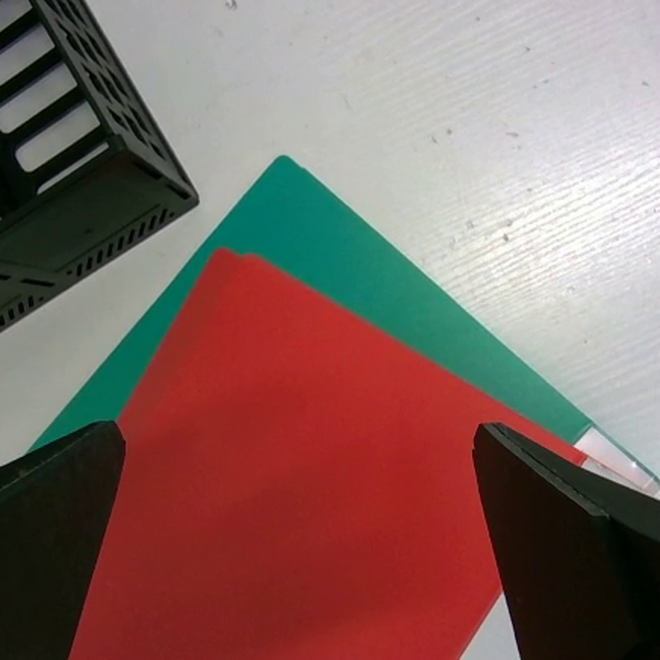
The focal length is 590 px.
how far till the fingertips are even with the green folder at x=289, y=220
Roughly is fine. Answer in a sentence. Counting only the direction the gripper points, the green folder at x=289, y=220 is ahead of the jaw tips by 6 in.
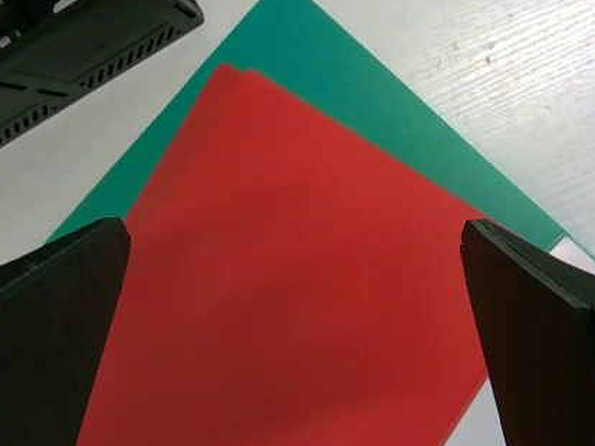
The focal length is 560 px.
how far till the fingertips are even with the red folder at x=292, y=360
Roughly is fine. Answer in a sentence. Counting only the direction the gripper points, the red folder at x=292, y=360 is ahead of the jaw tips by 1 in.
